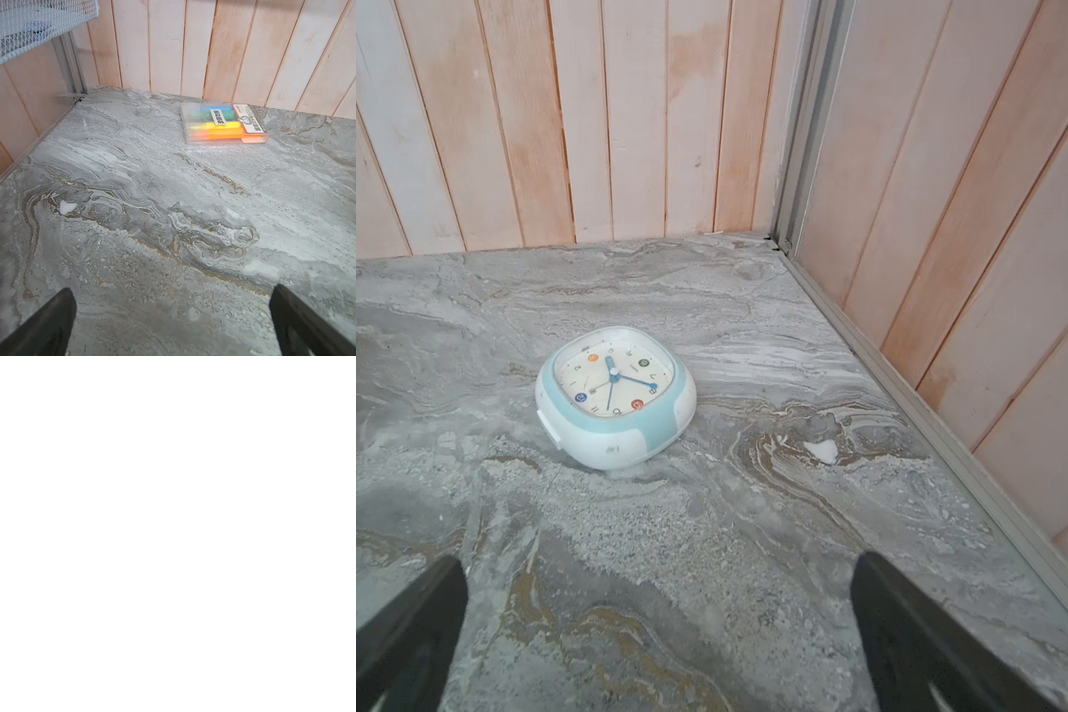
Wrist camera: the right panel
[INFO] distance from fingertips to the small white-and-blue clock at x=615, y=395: 6.4 in
